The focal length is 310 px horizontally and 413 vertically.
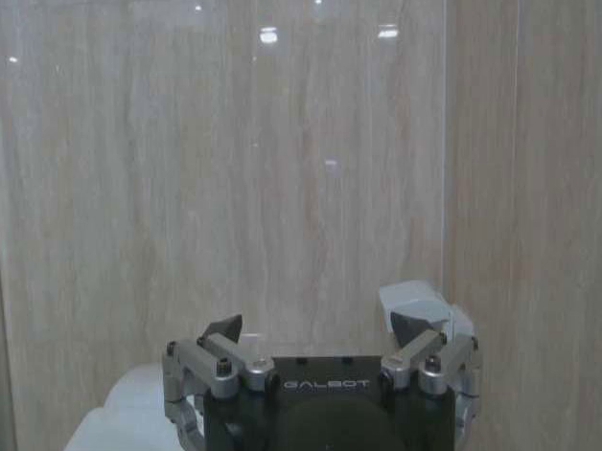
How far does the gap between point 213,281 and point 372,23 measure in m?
0.541

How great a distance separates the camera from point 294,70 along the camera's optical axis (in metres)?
0.664

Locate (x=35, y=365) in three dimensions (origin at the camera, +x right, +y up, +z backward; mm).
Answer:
(-645, -256, -762)

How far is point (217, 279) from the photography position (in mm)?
708

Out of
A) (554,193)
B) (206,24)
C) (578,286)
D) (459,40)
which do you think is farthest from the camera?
(206,24)

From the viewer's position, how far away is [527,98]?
1.265 ft

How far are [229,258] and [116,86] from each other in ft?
1.274

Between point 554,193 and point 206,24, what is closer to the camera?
point 554,193

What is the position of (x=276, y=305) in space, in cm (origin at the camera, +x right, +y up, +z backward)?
(-5.5, -13.4, -69.7)

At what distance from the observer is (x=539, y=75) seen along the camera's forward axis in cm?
36.7

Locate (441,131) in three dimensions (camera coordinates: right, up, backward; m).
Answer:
(0.290, 0.146, -0.641)

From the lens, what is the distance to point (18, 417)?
770 millimetres

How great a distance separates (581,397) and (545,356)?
0.049m

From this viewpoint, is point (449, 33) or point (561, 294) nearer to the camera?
point (561, 294)

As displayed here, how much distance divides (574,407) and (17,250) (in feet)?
3.481

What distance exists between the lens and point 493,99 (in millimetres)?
465

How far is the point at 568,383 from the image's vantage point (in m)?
0.317

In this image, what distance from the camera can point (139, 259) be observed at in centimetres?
72.4

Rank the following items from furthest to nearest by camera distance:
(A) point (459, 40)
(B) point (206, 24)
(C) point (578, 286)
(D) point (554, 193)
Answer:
(B) point (206, 24) > (A) point (459, 40) > (D) point (554, 193) > (C) point (578, 286)

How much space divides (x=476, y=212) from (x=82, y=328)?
2.857ft

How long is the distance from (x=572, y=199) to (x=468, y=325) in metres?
0.230

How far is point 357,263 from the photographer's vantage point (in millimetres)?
671
